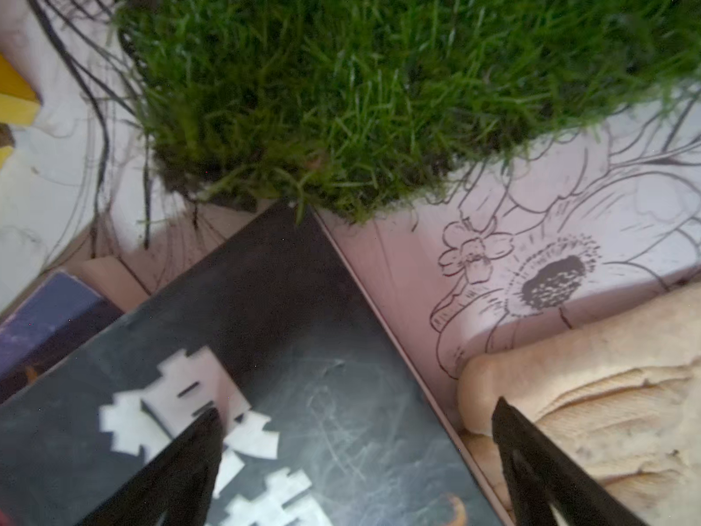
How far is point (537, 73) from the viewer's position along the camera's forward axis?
80 millimetres

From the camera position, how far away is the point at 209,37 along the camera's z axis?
92 millimetres

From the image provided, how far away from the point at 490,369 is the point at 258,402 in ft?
0.27

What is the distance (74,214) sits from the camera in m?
0.13

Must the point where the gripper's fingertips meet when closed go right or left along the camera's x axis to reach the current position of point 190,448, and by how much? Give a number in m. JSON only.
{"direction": "left", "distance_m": 0.046}

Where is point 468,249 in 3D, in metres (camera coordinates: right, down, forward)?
(0.044, -0.005, 0.107)

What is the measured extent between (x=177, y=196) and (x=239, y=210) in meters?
0.03

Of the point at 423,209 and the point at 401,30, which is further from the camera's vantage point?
the point at 423,209

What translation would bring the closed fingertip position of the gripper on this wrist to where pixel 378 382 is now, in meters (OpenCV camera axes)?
(0.006, -0.012, 0.002)

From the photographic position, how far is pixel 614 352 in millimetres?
98

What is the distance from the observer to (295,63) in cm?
9.1

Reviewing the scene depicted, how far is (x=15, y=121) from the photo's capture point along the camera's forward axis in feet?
0.38

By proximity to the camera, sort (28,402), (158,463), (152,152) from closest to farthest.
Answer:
(158,463)
(28,402)
(152,152)

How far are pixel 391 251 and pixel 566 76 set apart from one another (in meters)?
0.07

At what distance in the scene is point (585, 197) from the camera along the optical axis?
9.8 cm

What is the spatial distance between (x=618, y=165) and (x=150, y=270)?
179 mm

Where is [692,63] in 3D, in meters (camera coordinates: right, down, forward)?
(0.094, -0.051, 0.077)

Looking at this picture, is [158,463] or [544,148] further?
[544,148]

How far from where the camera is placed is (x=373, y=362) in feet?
0.32

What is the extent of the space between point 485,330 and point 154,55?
14.5 cm

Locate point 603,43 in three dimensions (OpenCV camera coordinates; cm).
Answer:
(6.7, -5.4, 7.4)

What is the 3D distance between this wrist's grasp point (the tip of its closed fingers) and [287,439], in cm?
2.6

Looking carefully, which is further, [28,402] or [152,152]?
[152,152]

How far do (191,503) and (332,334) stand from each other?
5.7 cm

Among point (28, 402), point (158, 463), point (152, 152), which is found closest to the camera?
point (158, 463)

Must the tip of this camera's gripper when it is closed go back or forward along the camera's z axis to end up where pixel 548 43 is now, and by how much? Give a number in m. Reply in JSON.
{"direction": "back", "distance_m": 0.019}

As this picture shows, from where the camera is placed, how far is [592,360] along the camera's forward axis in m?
0.10
